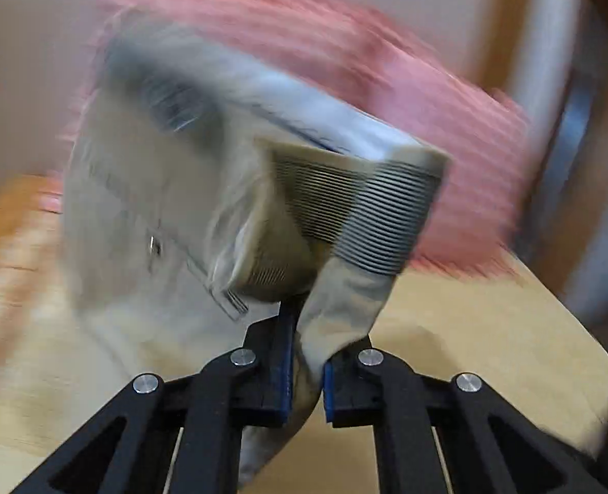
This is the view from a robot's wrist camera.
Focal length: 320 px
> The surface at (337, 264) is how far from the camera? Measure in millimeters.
Depth: 90 mm.
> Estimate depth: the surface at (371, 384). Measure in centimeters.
That's 7.6 cm.
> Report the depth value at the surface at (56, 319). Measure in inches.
Roughly 9.5 in.
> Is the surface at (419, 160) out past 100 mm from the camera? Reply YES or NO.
NO
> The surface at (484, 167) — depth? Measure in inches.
The camera is 20.9 in from the surface at (484, 167).
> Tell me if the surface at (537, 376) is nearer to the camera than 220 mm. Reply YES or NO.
NO
